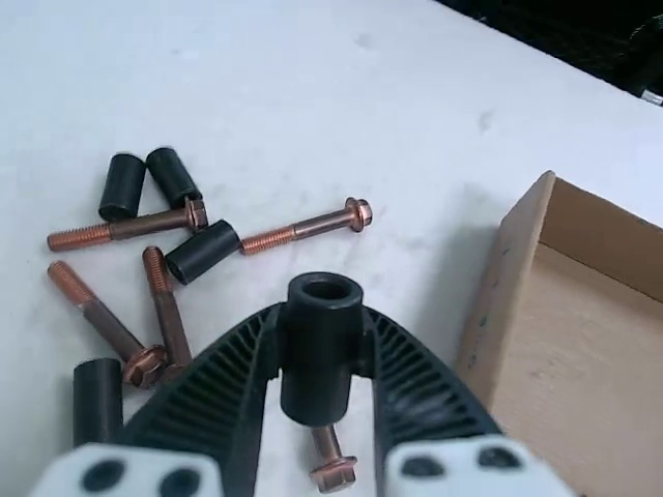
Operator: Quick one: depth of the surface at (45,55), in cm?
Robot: 30.2
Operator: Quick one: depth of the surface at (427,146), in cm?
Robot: 33.3
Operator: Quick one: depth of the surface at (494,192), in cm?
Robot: 31.9
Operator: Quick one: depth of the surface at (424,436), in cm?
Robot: 8.4
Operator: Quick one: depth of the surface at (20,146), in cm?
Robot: 26.5
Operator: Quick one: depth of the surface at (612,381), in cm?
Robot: 26.0
